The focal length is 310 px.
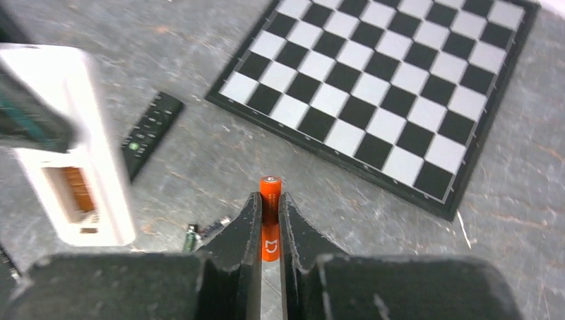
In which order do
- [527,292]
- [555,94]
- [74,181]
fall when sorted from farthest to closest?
1. [555,94]
2. [527,292]
3. [74,181]

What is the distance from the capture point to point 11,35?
14.0cm

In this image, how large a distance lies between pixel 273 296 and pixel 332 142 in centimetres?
18.1

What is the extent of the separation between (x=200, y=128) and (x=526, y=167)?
390 millimetres

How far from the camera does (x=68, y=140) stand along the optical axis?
0.472ft

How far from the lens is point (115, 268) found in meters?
0.03

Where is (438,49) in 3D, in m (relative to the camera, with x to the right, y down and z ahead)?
(0.194, -0.137, 0.384)

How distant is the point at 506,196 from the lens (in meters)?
0.34

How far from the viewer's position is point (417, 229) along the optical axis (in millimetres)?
338

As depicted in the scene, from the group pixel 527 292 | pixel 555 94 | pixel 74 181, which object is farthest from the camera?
pixel 555 94

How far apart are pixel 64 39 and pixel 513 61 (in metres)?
0.61

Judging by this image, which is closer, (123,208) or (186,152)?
(123,208)

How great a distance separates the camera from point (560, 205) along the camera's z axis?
34.0 cm

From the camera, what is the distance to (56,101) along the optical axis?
14.0cm

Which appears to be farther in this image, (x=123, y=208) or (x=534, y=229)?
(x=534, y=229)

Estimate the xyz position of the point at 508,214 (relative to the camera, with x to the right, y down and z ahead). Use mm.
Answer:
(249, 60, 339)

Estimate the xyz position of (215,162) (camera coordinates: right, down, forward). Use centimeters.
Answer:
(-8.3, 0.4, 37.2)

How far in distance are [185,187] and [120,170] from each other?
19.0 cm

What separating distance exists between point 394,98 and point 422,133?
0.171 feet

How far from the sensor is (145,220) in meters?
0.35

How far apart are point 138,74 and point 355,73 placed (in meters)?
0.29

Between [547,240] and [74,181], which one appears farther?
[547,240]

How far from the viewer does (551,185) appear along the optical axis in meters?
0.35
